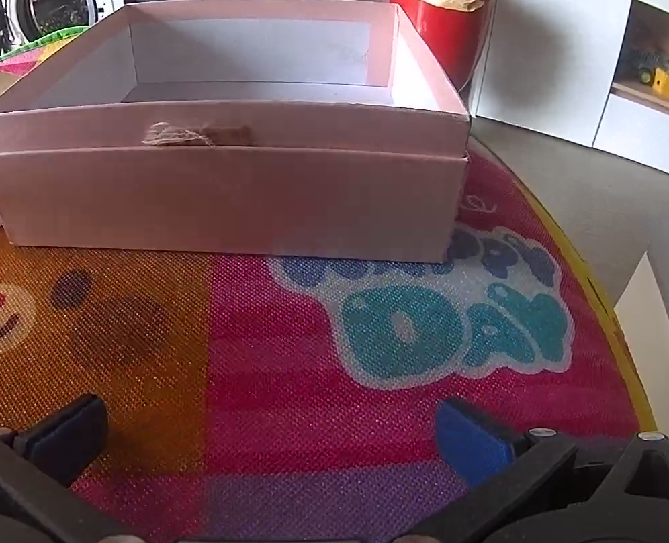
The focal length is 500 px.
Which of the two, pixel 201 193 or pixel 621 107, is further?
pixel 621 107

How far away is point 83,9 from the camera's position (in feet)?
3.983

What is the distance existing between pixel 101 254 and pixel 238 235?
0.063 metres

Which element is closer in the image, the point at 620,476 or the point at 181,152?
the point at 620,476

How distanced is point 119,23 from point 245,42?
9.1 centimetres

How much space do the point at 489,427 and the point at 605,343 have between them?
141 millimetres

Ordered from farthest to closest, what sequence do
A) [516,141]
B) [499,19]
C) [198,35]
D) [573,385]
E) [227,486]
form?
[516,141], [499,19], [198,35], [573,385], [227,486]

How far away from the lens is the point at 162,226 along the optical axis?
7.83 inches

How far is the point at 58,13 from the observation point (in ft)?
4.105

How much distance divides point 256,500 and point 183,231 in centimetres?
11.6

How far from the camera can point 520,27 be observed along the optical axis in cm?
137.6

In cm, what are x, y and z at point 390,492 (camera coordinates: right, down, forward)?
(1.8, 6.4, 13.5)

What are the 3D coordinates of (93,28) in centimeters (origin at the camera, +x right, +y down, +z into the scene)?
(-14.3, -15.2, 25.5)

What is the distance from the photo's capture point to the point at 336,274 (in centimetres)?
20.4

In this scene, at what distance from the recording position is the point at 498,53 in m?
1.454

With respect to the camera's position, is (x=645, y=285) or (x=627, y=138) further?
(x=627, y=138)

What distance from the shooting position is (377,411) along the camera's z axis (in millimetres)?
157

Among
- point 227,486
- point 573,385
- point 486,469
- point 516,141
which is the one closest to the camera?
point 486,469

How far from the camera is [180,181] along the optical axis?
0.607ft

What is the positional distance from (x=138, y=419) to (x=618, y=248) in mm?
1315

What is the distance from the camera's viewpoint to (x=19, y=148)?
0.569ft

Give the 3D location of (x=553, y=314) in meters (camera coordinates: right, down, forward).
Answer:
(0.097, 0.018, 0.204)

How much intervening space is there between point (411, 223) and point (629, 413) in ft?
0.414
